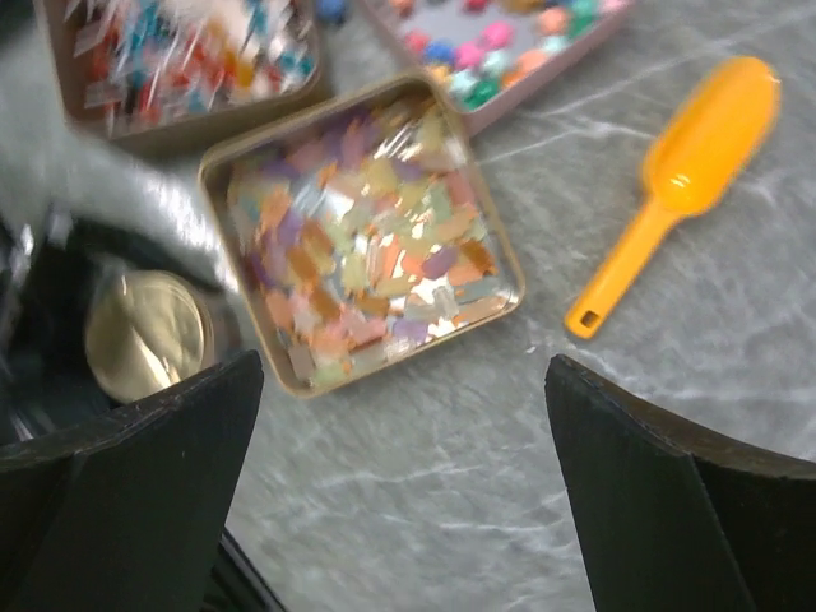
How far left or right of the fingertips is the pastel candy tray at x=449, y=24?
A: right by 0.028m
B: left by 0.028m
A
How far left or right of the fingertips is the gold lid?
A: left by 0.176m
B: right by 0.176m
A
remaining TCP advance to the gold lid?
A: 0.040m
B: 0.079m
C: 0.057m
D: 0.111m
D
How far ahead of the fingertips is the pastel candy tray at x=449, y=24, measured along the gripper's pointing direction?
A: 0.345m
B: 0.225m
A
